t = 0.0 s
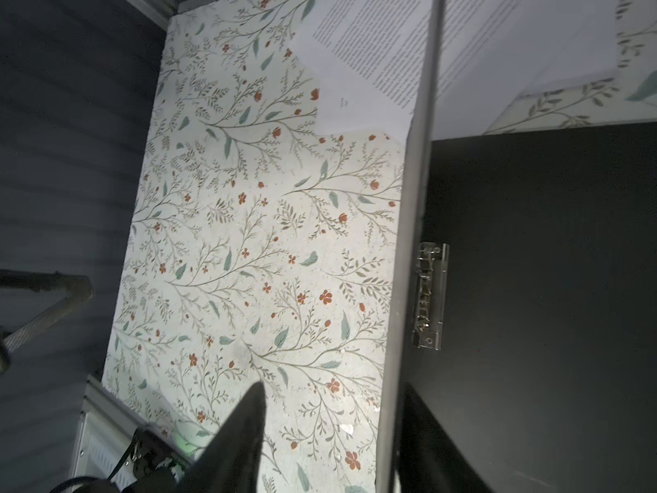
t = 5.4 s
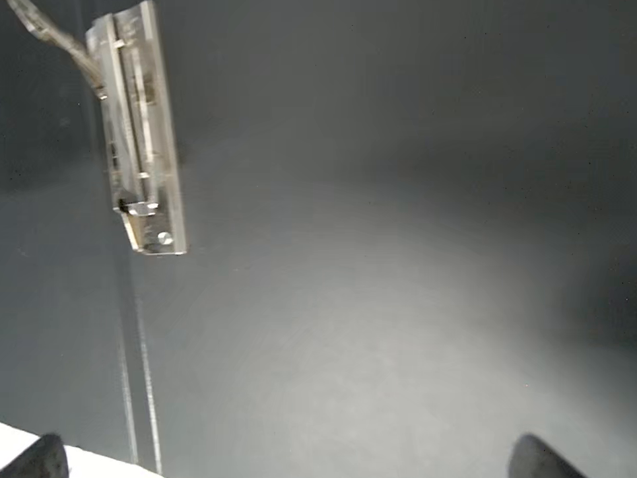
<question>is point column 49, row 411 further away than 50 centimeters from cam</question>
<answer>No</answer>
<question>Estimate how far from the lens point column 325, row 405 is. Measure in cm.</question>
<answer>17.2 centimeters</answer>
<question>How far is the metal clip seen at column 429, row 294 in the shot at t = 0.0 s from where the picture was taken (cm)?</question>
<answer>28.3 centimeters</answer>
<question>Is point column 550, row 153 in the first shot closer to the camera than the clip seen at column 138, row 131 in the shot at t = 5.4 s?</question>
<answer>No</answer>
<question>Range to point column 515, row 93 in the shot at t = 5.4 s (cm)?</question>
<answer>12.6 centimeters</answer>
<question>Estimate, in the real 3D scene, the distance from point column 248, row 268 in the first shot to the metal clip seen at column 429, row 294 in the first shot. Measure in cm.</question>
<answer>25.1 centimeters</answer>
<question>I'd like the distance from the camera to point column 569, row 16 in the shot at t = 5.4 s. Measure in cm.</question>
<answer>11.7 centimeters</answer>
